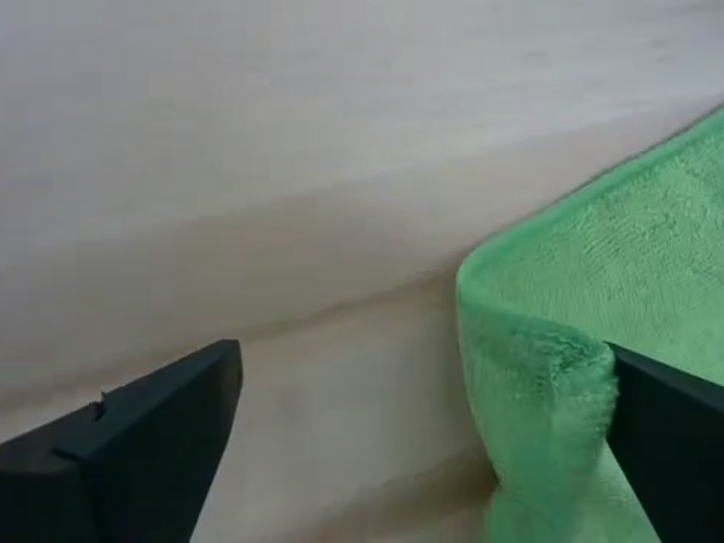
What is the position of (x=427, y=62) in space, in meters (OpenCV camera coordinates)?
(0.017, -0.052, 0.123)

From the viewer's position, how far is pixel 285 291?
123mm

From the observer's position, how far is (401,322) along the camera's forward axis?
0.434 feet

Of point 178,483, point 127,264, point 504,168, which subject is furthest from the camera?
point 504,168

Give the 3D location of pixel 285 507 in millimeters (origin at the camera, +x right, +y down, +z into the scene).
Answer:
(-21, 64, 132)

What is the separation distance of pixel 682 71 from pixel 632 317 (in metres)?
0.08

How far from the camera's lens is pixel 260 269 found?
0.394ft

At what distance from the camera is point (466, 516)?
0.488 feet

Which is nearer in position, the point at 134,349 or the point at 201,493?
the point at 201,493

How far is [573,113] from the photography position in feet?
0.45

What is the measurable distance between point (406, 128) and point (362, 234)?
0.03 metres

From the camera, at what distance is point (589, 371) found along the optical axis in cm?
10.0

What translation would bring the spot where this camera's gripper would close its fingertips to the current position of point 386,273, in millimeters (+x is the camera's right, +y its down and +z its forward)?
(-6, -20, 20)

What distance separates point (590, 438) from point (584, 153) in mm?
79

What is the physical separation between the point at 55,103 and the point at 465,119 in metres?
0.10

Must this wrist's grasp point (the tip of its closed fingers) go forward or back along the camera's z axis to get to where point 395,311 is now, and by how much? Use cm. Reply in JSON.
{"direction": "forward", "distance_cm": 2.2}

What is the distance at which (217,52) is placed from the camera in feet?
0.36

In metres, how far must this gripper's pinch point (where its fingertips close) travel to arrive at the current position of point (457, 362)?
0.03

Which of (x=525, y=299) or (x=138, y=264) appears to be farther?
(x=525, y=299)

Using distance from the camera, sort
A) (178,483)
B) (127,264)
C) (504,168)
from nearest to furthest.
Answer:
(178,483) < (127,264) < (504,168)

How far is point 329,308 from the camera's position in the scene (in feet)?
0.41

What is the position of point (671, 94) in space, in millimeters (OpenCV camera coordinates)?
(93, -53, 144)

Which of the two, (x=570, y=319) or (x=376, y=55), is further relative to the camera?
(x=570, y=319)

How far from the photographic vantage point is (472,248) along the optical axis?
134mm

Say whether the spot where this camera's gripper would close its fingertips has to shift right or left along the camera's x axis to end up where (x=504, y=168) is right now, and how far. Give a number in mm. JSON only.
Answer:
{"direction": "right", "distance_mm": 27}

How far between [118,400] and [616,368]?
0.09 meters
